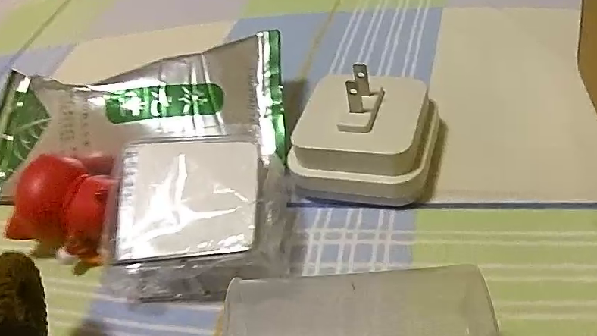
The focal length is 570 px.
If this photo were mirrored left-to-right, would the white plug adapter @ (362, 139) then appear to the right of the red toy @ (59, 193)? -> no
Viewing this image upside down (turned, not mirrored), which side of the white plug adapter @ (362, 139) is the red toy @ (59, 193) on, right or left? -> right
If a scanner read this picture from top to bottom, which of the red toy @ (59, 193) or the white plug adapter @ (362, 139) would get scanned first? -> the white plug adapter
